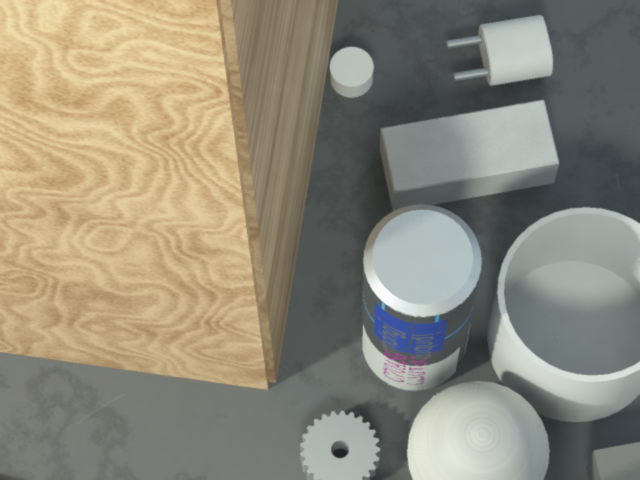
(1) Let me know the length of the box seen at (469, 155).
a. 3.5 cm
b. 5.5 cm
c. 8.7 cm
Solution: c
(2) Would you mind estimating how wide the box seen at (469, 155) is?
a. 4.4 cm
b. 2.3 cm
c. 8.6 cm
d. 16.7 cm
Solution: a
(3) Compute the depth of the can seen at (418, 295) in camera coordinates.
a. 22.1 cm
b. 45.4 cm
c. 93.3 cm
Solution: c
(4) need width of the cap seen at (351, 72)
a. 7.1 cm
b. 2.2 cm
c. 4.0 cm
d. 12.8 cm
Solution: b
